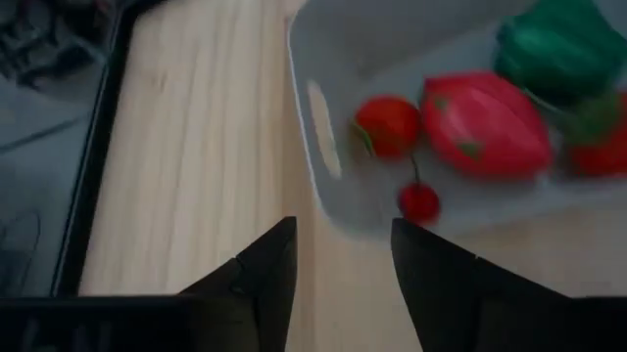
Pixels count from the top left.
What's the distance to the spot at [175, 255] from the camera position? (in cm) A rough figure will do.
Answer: Depth: 28 centimetres.
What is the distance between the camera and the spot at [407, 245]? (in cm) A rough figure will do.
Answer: It's 9 centimetres away.
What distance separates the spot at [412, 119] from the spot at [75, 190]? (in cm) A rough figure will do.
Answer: I get 38 centimetres.
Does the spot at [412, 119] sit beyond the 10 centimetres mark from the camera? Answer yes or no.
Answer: yes
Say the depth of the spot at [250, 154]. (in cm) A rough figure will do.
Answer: The camera is 27 centimetres from the spot at [250, 154].
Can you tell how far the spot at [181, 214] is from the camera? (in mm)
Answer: It's 286 millimetres away.
